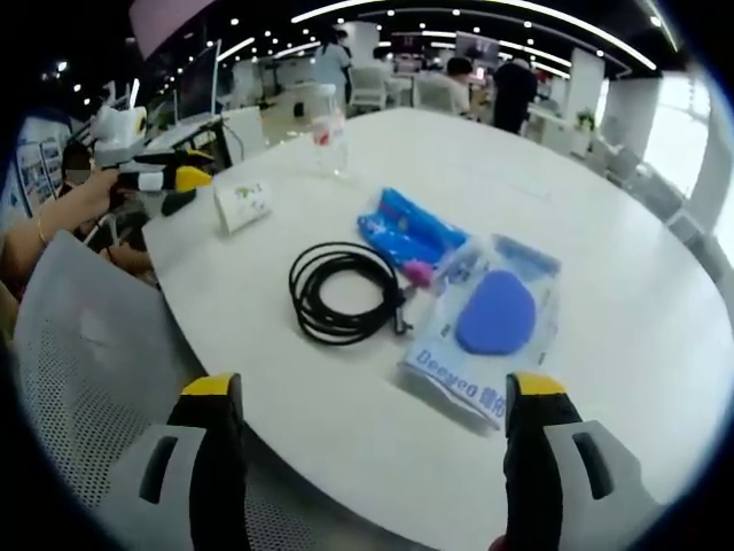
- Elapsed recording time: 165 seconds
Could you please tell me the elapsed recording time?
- The elapsed recording time is 165 seconds.
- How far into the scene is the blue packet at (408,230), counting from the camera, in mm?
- 288 mm
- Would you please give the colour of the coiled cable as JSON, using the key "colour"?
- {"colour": "black"}
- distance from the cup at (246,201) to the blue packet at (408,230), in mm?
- 230 mm
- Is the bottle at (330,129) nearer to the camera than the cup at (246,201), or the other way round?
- the cup
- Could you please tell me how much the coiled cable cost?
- Can't tell from the photo.
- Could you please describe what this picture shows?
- A gripper's two jaws are in front of a white table holding several items, including a coiled cable and a plastic package, in a busy indoor space with people in the background.
